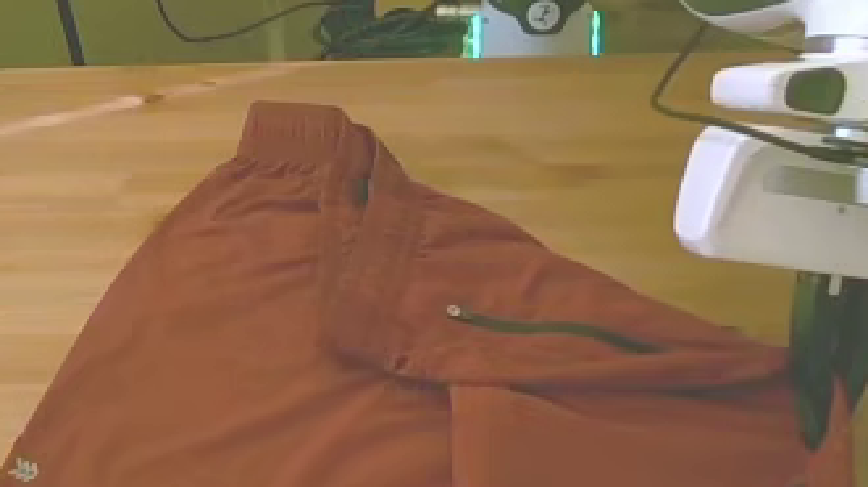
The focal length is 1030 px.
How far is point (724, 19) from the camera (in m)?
0.607
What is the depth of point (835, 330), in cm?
55.8
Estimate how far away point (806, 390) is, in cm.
56.8
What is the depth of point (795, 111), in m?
0.523
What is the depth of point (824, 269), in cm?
55.5
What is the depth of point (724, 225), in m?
0.537
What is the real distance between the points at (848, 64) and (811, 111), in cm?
3.3
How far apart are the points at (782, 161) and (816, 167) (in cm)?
2.0
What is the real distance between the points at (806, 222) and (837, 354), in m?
0.078
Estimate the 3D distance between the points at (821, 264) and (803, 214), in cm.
3.0
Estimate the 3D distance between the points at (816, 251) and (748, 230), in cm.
4.1
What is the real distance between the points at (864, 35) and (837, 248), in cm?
11.3
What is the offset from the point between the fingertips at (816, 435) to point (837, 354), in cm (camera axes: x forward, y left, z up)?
-1.4, -0.6, 4.8
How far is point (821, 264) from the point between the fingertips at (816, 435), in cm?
10.2
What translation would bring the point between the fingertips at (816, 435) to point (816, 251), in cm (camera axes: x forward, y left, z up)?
-2.8, 1.2, 10.6
